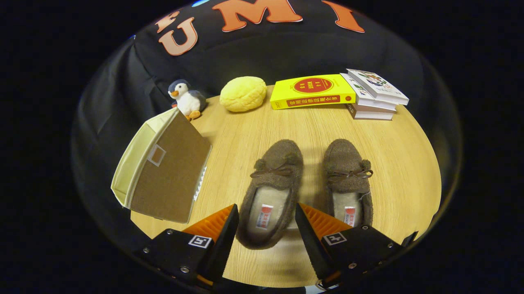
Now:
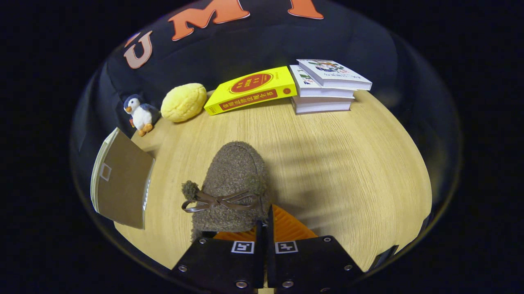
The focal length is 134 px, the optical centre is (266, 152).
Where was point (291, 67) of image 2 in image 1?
[342, 75]
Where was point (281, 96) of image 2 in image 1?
[342, 101]
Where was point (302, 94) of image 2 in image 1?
[359, 103]
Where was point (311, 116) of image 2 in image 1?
[365, 121]
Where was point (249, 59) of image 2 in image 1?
[303, 61]
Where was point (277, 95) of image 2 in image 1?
[340, 101]
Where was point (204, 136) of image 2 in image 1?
[272, 128]
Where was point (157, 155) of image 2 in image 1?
[215, 142]
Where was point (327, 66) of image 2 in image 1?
[374, 80]
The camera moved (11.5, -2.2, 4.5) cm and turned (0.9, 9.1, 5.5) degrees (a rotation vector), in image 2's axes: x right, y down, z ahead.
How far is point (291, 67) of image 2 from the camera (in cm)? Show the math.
In image 1: (342, 75)
Lens distortion: too large to triangulate
Estimated depth: about 35.5 cm
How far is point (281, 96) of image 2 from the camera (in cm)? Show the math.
In image 1: (342, 101)
Lens distortion: too large to triangulate
Estimated depth: about 30.3 cm
